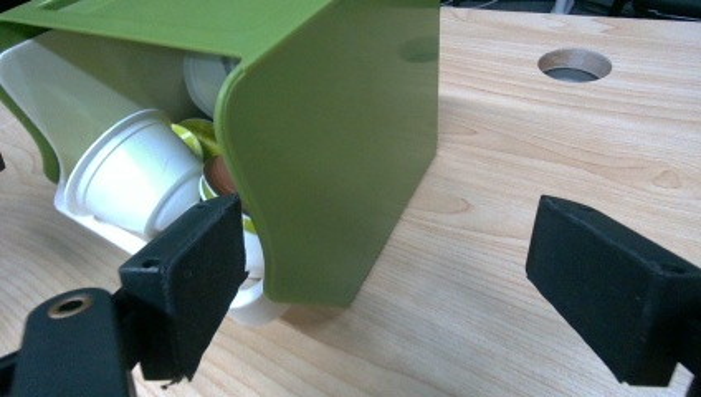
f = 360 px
**Question:** Compare the depth of the spot at (227, 229) and the spot at (475, 194). Which is farther? Answer in a sentence.
**Answer:** Depth comparison of the spot at (227, 229) and the spot at (475, 194): the farther is the spot at (475, 194).

**Question:** Who's closer to the camera, the spot at (333, 37) or the spot at (207, 371)? Answer in a sentence.
**Answer:** Of the spot at (333, 37) and the spot at (207, 371), the lower depth value goes to the spot at (333, 37).

**Question:** Guess how far the spot at (677, 90) is from the lens. Answer in a sentence.
**Answer:** The distance between the lens and the spot at (677, 90) is 23.4 cm.

**Question:** Can you tell me whether the spot at (467, 151) or the spot at (253, 204) is closer to the camera? Answer in a sentence.
**Answer:** In the depth comparison of the spot at (467, 151) and the spot at (253, 204), the closer one is the spot at (253, 204).

**Question:** What's the straight distance from the spot at (475, 194) over to the spot at (333, 37)? Answer in a sentence.
**Answer:** Measured point to point, the spot at (475, 194) and the spot at (333, 37) are 13.7 cm apart.

